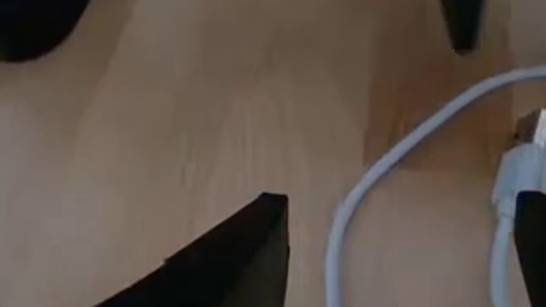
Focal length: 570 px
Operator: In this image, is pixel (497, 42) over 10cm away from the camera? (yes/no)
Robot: yes
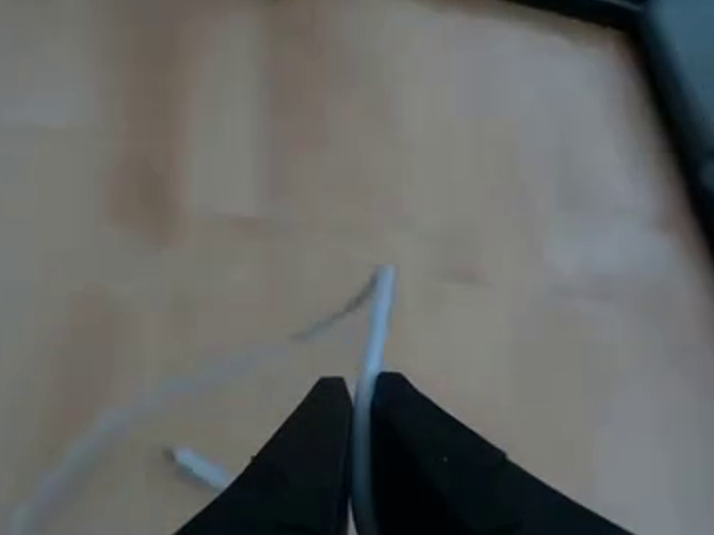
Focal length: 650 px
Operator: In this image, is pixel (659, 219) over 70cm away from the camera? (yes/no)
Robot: no
